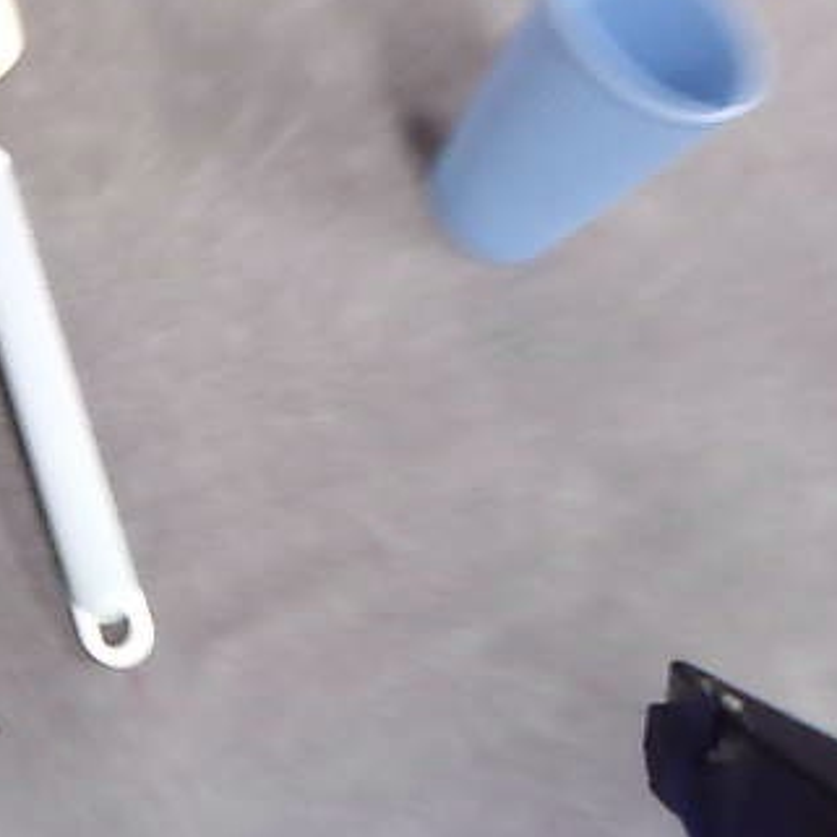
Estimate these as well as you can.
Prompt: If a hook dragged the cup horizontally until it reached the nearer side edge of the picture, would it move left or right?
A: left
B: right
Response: B

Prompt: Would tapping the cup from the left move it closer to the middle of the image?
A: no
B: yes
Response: A

